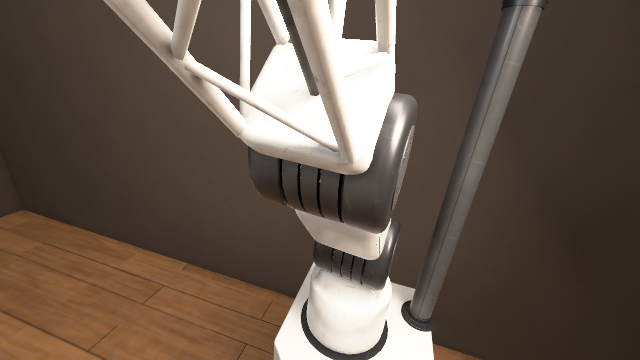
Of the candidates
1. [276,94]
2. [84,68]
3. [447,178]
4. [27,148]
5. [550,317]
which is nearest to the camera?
[276,94]

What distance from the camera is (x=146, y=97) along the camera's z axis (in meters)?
1.36

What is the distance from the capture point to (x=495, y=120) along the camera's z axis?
46.4 cm

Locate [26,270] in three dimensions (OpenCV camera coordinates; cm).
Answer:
(-172.4, 53.1, 155.8)

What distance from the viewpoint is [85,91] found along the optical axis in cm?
147.1

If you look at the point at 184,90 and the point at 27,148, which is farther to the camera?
the point at 27,148

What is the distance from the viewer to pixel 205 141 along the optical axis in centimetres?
135.2

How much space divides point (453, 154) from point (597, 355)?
109.8 cm

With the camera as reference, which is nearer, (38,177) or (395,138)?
(395,138)

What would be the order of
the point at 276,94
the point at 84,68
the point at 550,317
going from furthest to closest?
the point at 84,68
the point at 550,317
the point at 276,94

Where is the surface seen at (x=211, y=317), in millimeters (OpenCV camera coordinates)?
(-570, 723, 1394)

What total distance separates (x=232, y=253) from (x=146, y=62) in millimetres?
1099

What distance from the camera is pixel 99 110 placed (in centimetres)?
149.0

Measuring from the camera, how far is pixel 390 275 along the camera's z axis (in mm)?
1310

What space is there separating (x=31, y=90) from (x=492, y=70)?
92.67 inches

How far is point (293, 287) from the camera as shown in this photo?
153.2 cm

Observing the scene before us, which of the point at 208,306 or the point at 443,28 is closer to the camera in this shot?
the point at 443,28

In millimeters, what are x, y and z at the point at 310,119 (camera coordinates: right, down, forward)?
(-6, -40, 177)

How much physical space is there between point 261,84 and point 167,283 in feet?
5.76

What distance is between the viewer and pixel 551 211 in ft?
3.28

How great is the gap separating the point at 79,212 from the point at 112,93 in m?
1.03

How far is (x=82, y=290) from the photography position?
4.821 feet

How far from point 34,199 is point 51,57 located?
119.4 centimetres
